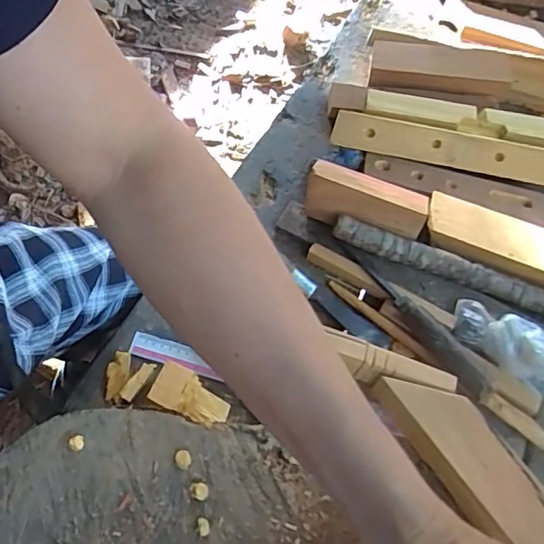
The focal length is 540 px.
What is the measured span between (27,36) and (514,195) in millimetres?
740

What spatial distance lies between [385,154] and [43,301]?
20.20 inches

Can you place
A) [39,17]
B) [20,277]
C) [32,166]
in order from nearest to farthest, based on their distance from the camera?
[39,17] → [20,277] → [32,166]

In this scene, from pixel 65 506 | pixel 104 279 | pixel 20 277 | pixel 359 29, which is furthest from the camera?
pixel 359 29

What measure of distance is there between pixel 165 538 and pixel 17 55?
31.8 cm

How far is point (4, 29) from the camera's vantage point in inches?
7.15

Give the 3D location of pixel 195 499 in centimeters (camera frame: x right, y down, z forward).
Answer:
(-5.5, 15.1, 39.1)

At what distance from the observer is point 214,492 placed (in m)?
0.396

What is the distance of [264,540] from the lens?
0.389m

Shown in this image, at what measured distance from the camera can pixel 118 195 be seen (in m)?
0.247

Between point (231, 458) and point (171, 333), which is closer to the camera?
point (231, 458)

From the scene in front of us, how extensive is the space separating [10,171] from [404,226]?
114.3 centimetres

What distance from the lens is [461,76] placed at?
876 mm

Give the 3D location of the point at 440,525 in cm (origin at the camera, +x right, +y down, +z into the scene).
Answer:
(6.2, 9.4, 23.6)

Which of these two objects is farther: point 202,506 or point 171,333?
point 171,333

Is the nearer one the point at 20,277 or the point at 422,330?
the point at 20,277

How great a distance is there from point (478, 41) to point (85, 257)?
0.762 metres

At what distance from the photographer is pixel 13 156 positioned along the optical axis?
139.6 cm

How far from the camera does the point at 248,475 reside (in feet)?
1.326

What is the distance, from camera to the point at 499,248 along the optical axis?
0.724m

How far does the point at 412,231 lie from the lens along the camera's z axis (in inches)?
28.15

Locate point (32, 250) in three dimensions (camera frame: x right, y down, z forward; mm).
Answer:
(-256, -24, 549)

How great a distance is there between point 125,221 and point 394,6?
3.176 ft
